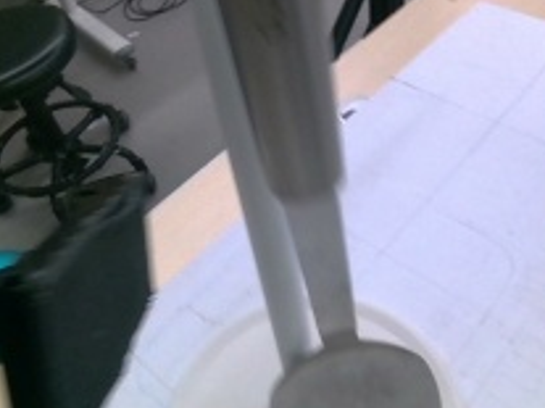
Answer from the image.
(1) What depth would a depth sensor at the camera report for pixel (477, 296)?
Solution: Looks like 457 millimeters.
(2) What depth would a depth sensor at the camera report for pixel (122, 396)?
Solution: Looks like 448 millimeters.
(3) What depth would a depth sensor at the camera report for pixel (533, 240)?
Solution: Looks like 482 millimeters.
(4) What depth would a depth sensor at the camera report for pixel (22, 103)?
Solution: Looks like 1250 millimeters.
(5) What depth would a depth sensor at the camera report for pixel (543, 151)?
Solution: Looks like 541 millimeters.
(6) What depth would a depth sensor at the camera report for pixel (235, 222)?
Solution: Looks like 541 millimeters.
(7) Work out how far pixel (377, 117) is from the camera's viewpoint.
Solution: 603 millimeters from the camera.
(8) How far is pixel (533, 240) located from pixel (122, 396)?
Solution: They're about 359 millimeters apart.
